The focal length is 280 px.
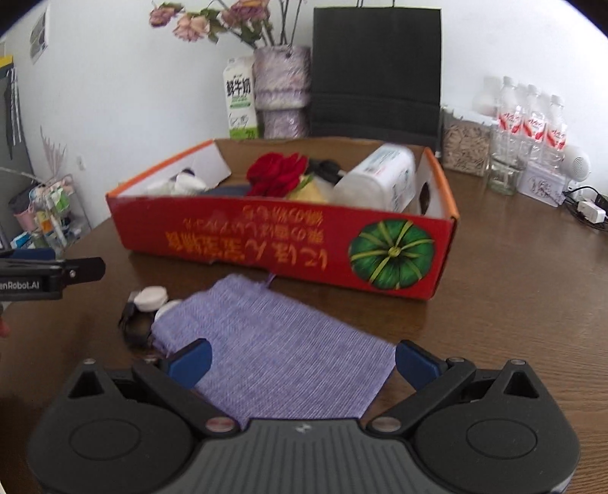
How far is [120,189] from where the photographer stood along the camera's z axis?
25.8 cm

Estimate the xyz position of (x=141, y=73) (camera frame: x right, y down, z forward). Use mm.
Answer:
(-573, -704, 679)

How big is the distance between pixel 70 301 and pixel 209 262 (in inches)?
6.72

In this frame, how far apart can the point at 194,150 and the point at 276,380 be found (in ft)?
1.16

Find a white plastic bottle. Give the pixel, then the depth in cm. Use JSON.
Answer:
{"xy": [380, 181], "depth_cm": 22.8}

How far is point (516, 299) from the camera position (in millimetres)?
205

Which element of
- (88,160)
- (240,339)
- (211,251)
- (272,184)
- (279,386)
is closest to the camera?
(279,386)

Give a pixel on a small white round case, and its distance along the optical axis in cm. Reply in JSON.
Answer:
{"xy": [152, 298], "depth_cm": 20.5}

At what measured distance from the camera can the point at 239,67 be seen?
0.52 m

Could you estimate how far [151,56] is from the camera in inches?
24.62

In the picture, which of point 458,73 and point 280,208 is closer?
point 280,208

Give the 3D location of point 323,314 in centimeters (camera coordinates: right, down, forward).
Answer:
(1.3, 2.9, 19.9)

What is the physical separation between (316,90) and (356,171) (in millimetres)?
370

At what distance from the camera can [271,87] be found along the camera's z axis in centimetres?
49.5

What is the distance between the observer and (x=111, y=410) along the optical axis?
5.0cm

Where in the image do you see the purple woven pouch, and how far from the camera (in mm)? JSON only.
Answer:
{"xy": [274, 350], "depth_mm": 179}

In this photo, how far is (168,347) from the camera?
0.550ft

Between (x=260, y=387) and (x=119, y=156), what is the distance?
1262 mm

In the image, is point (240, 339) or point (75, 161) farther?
point (75, 161)

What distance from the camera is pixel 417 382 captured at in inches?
4.03
